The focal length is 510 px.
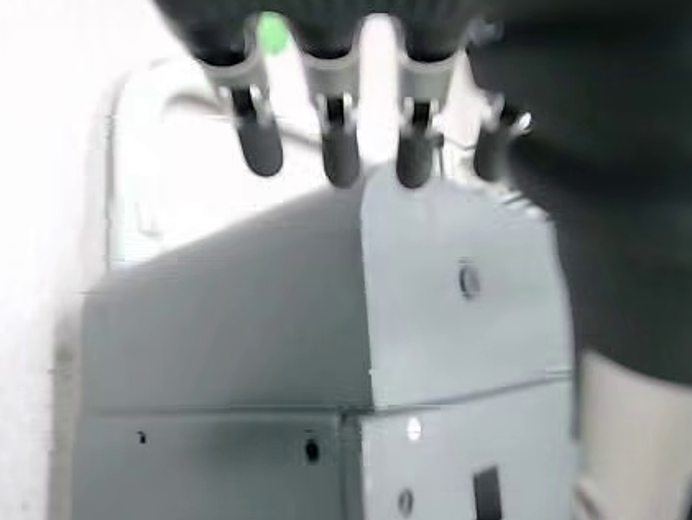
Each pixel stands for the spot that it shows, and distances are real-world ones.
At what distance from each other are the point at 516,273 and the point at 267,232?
0.18 m

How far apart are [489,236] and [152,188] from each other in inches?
16.54

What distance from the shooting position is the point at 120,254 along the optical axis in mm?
582

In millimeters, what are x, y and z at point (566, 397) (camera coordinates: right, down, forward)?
(172, 107, 378)

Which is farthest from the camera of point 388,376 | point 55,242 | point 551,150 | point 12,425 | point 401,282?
point 55,242

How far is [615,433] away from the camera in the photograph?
78 millimetres

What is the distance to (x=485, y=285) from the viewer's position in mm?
329

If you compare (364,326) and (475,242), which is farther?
(475,242)

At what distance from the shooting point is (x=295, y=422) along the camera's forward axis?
0.848ft

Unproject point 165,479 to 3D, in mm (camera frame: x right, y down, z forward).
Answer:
(-122, 148, 343)

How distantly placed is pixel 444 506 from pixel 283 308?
0.14 m

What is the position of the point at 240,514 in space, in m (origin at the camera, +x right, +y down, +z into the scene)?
(-0.059, 0.142, 0.277)

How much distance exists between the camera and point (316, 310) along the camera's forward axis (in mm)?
267

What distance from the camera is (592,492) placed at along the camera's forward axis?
0.09 metres

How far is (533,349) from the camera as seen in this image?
0.36 metres

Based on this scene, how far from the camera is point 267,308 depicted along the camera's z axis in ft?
0.98

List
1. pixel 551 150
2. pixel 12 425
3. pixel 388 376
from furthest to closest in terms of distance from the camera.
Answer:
1. pixel 12 425
2. pixel 388 376
3. pixel 551 150

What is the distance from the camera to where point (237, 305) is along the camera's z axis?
319mm

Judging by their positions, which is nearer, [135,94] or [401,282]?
[401,282]

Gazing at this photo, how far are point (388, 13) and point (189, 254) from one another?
32.0 centimetres

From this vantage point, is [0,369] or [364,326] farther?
[0,369]

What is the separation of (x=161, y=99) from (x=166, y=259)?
0.34m

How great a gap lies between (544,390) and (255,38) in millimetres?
322
